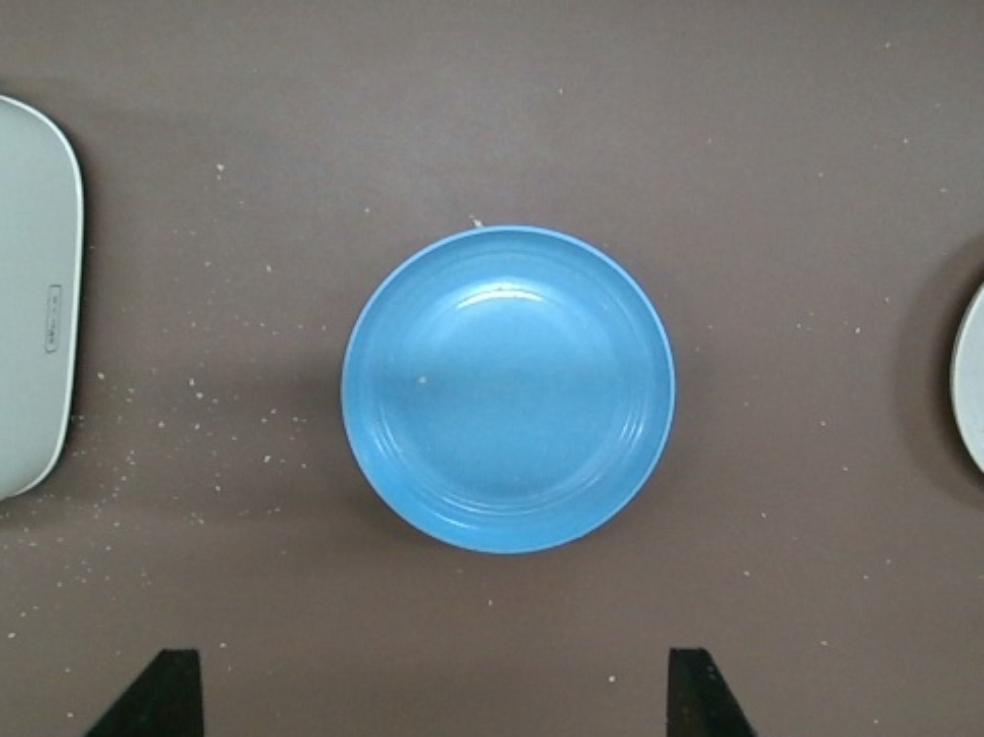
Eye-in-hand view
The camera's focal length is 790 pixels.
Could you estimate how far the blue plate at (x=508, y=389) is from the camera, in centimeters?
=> around 48.6 centimeters
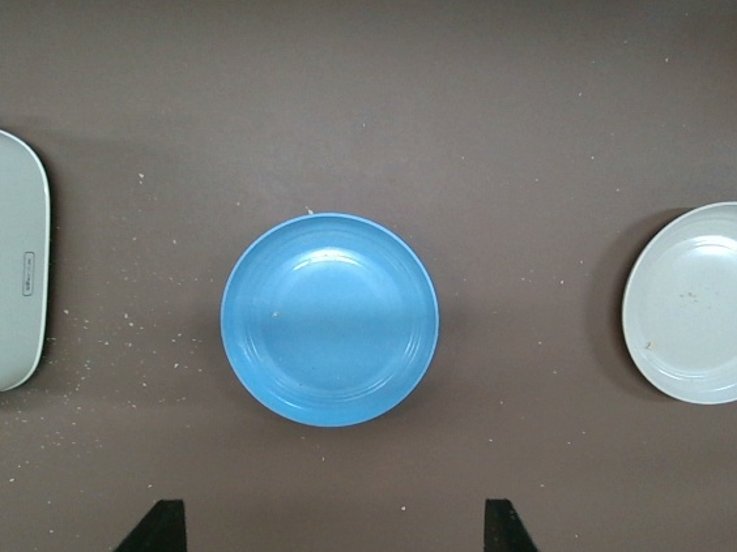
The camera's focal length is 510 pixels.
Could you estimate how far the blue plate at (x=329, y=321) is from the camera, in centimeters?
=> around 47.9 centimeters
